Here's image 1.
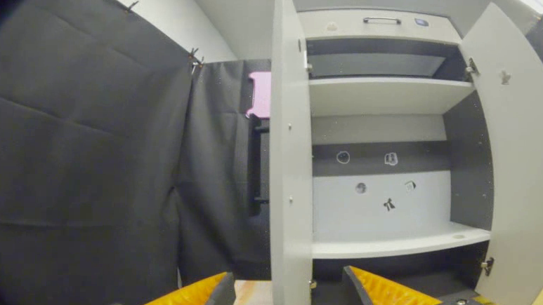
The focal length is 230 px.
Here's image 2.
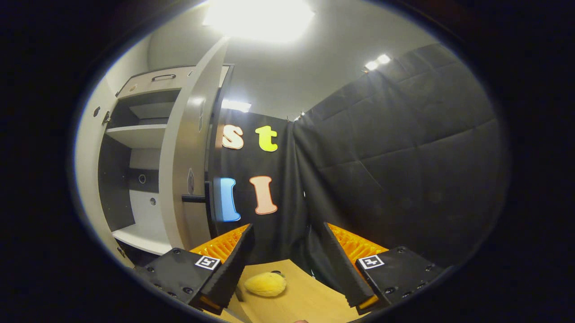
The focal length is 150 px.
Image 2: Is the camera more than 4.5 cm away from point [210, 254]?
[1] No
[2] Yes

[2] Yes

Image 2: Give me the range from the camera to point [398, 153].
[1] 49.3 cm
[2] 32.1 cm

[1] 49.3 cm

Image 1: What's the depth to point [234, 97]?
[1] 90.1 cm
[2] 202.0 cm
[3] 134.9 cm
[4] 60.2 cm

[3] 134.9 cm

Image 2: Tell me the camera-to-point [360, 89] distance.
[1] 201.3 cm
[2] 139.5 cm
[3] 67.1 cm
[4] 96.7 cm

[3] 67.1 cm

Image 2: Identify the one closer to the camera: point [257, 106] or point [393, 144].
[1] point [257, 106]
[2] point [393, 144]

[2] point [393, 144]

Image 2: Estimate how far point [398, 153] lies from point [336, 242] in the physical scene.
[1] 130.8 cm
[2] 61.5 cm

[2] 61.5 cm

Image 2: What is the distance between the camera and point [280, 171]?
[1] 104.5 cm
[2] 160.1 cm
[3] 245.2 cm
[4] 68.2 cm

[1] 104.5 cm

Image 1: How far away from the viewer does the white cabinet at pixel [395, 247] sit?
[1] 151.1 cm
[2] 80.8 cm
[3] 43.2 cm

[3] 43.2 cm

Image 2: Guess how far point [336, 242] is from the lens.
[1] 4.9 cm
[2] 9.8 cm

[2] 9.8 cm

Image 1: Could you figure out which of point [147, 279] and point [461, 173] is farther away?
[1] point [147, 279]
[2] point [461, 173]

[1] point [147, 279]

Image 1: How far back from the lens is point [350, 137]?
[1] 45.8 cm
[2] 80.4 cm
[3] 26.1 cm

[2] 80.4 cm

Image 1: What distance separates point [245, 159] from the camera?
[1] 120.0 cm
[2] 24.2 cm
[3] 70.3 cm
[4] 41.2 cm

[1] 120.0 cm

